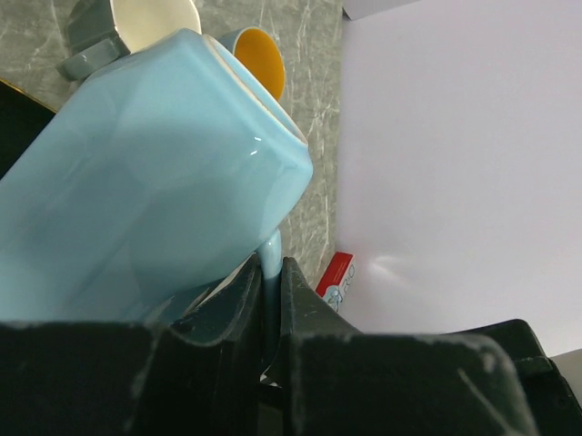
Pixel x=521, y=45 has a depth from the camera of 58.0 cm.
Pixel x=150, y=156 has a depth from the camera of 8.9 cm.
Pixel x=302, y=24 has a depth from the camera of 61.5 cm.
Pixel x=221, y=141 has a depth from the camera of 8.9 cm.
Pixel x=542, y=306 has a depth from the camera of 58.3 cm.
